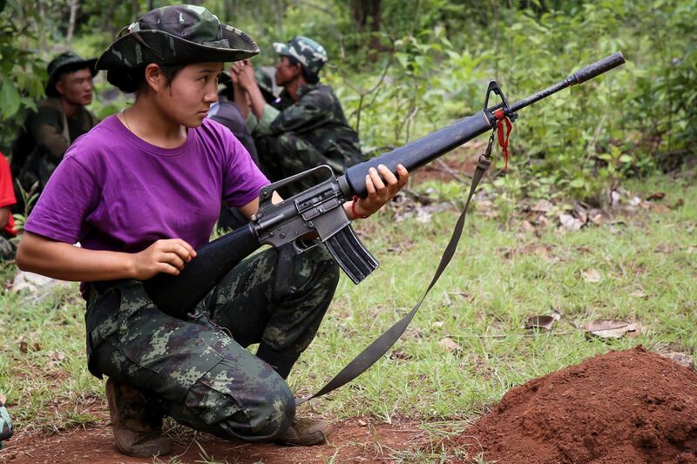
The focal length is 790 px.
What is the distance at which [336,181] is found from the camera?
289 cm

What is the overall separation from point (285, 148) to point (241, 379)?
158 inches

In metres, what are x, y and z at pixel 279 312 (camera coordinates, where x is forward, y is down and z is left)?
(2.99, 0.31, 0.26)

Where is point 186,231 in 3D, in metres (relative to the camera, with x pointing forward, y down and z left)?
(2.87, 0.00, 0.59)

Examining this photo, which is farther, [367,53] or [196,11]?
[367,53]

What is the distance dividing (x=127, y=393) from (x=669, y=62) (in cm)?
565

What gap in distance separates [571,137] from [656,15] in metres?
1.67

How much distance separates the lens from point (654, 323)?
3.94 meters

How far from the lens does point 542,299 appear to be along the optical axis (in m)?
4.29

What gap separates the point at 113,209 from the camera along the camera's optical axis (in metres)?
2.70

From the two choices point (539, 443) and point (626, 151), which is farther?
point (626, 151)

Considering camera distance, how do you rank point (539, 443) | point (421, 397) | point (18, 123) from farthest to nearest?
point (18, 123) → point (421, 397) → point (539, 443)

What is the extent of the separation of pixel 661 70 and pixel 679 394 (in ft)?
15.3

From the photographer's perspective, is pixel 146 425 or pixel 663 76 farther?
pixel 663 76

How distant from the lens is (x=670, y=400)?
2.63m

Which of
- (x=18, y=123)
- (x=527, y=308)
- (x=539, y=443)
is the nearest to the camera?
(x=539, y=443)

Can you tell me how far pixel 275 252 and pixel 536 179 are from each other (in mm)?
3903

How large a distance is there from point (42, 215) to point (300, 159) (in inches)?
154

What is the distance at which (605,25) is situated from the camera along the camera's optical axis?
21.1 ft

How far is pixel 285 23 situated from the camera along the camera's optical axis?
16.7m

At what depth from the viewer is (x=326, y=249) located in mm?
2938

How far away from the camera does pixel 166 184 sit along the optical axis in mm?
2811

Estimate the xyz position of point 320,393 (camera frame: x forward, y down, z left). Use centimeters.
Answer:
(297, 61, 11)
